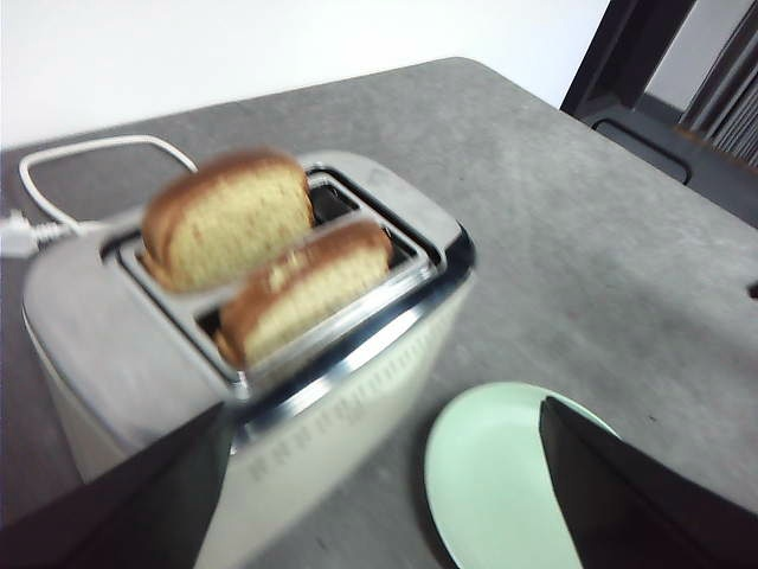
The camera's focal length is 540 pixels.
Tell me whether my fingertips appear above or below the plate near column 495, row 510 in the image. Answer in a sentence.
In the image, the fingertips are above the plate near column 495, row 510.
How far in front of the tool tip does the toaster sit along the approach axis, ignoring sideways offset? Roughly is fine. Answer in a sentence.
In the gripper's forward direction, the gap from the tips to the toaster measures 110 mm.
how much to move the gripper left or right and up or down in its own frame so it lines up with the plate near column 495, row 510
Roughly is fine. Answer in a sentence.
Aligning the claw with the plate near column 495, row 510 in the end effector's frame takes 84 mm to the right and 245 mm down.
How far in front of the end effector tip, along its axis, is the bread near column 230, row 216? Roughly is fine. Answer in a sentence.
Along the tool axis, the bread near column 230, row 216 sits beyond the tool tip by 184 mm.
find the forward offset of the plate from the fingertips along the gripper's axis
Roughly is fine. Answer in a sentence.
Counting only the direction the gripper points, the plate is ahead of the jaw tips by 233 mm.
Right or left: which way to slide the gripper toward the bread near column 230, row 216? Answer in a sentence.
The side of the gripper that the bread near column 230, row 216 is on is the left.
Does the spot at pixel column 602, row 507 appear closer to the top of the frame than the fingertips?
No.
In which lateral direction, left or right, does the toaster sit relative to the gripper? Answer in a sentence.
To bring the tool in line with the toaster, nudge it left.
